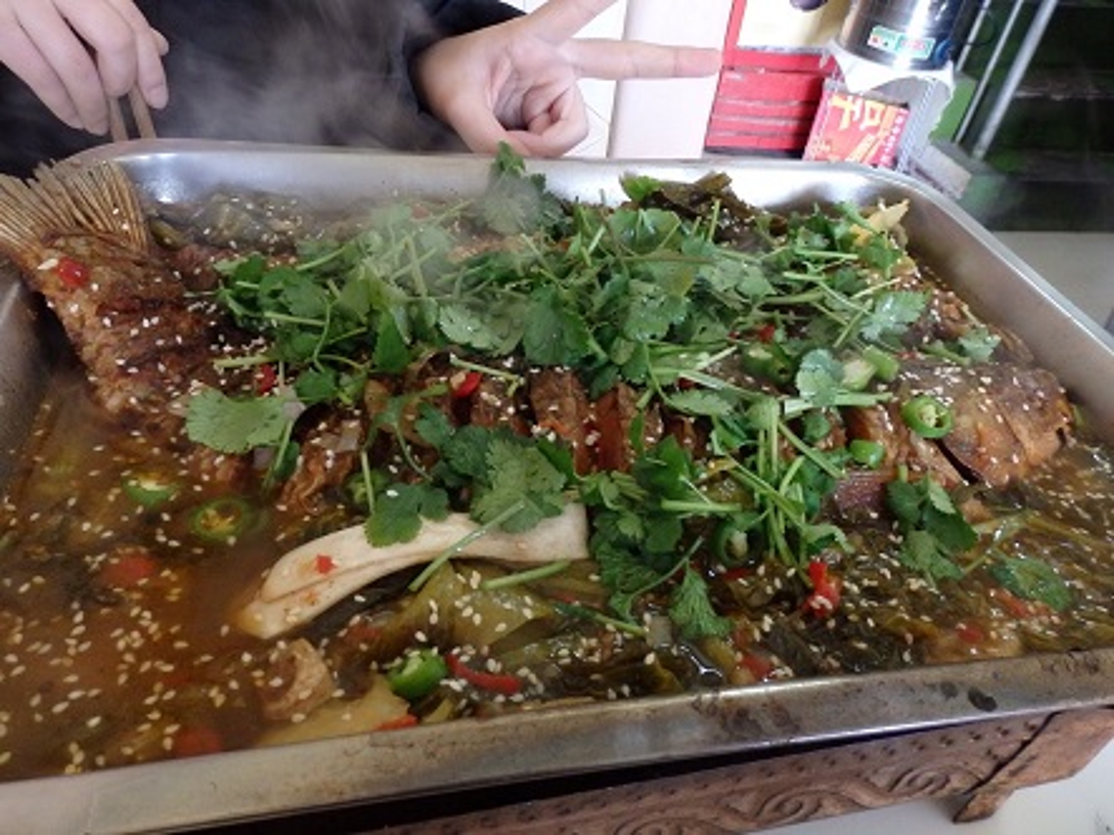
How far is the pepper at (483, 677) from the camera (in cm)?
21.4
